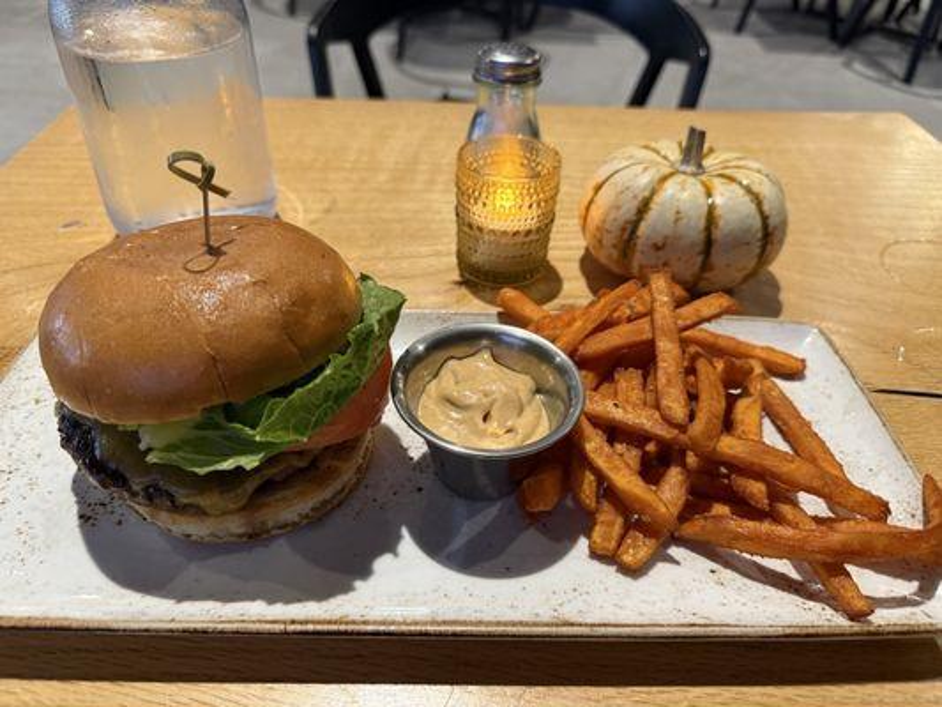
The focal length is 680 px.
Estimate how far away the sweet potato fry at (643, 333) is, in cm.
30.6
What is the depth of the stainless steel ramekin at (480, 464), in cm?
27.9
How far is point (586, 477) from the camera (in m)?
0.263
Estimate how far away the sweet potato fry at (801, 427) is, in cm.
28.7
